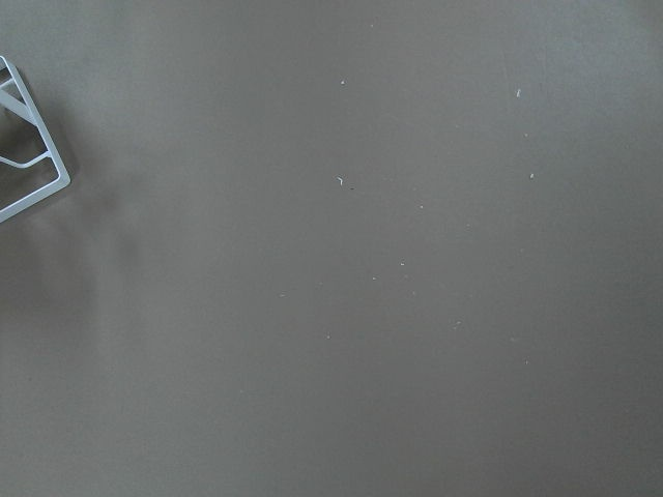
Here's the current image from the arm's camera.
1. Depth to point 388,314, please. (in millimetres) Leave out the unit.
381
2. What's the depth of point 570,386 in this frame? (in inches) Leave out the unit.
14.4
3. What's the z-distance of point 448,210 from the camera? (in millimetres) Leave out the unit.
391
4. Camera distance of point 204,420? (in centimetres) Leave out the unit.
37.6
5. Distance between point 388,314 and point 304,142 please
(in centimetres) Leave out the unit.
15.9
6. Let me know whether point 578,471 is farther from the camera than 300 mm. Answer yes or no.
yes
